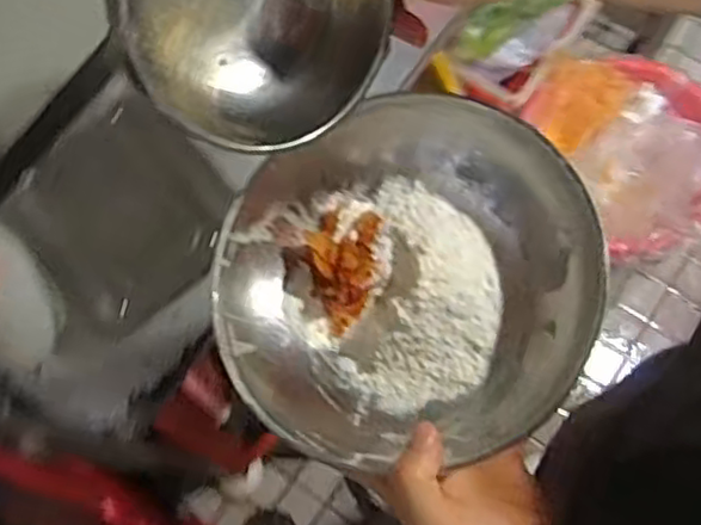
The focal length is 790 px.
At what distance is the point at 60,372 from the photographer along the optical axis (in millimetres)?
811

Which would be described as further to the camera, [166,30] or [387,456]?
[387,456]

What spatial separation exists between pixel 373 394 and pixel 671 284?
1176 mm

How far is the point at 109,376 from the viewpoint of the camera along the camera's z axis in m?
0.83

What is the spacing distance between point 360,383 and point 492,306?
0.08 metres

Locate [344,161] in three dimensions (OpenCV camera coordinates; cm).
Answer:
(-0.3, -5.6, 43.8)

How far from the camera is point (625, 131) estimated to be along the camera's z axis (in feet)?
4.02

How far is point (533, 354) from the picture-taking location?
1.323 ft

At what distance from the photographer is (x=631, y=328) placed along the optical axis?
4.787ft

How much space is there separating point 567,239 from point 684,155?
90.6 centimetres

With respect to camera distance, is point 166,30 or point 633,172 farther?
point 633,172

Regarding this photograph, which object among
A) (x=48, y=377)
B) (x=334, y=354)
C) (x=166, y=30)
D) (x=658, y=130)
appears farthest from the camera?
(x=658, y=130)

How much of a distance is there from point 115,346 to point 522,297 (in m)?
0.54

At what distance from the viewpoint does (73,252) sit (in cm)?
82.2

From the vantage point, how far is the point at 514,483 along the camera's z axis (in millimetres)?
397

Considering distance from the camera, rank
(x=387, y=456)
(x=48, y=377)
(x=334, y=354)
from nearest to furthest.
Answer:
(x=387, y=456)
(x=334, y=354)
(x=48, y=377)

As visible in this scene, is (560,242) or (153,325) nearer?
(560,242)

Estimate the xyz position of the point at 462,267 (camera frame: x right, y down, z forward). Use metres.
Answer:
(0.059, 0.003, 0.412)

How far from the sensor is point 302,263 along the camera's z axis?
447 mm

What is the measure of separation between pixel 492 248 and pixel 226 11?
18.9cm

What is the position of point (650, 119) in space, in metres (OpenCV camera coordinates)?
(0.466, -0.222, 1.215)

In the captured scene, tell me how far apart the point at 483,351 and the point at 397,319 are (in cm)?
4.8

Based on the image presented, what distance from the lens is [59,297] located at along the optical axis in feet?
2.65
